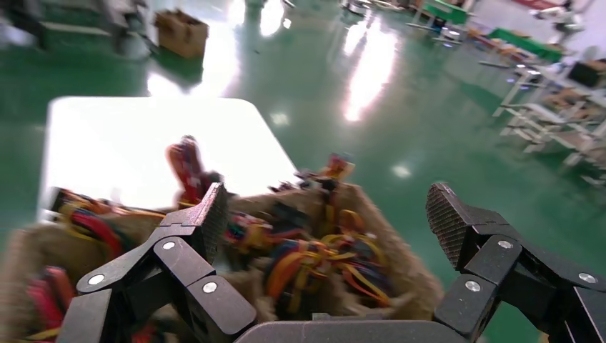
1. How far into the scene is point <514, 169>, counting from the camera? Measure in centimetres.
296.2 centimetres or so.
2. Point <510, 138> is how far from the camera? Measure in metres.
It's about 3.487 metres away.
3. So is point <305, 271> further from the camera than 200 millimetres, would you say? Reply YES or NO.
YES
